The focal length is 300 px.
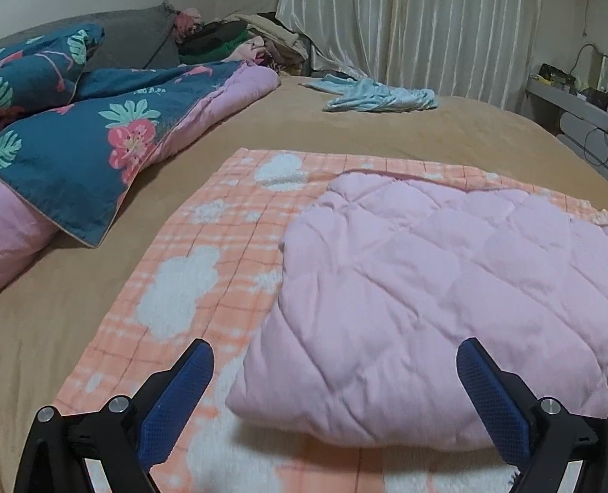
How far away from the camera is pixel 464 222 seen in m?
0.24

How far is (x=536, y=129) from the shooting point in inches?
39.49

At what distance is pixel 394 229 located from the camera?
0.828 feet

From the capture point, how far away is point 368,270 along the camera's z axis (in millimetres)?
205

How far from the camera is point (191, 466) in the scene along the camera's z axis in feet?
0.55

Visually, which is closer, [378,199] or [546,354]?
[546,354]

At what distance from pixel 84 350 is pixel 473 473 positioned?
380 mm

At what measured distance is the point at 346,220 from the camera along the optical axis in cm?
27.0

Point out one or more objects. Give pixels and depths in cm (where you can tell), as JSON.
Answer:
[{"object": "bed", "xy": [42, 340]}, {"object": "orange blanket", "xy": [178, 301], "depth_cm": 31.0}, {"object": "pink quilted garment", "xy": [456, 292], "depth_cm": 17.8}]

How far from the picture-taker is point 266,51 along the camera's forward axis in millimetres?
1659

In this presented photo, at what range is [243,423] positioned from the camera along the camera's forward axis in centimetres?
20.1

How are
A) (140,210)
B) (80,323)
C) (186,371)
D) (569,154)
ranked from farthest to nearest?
1. (569,154)
2. (140,210)
3. (80,323)
4. (186,371)

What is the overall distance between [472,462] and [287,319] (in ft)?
0.54

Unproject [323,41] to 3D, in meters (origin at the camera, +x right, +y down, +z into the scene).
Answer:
(0.119, -1.715, 2.074)

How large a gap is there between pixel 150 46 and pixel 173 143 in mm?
1273

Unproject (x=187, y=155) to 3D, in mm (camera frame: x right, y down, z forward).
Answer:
(-271, -209, 630)

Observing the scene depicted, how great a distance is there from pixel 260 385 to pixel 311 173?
1.325 feet

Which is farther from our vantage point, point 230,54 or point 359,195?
point 230,54
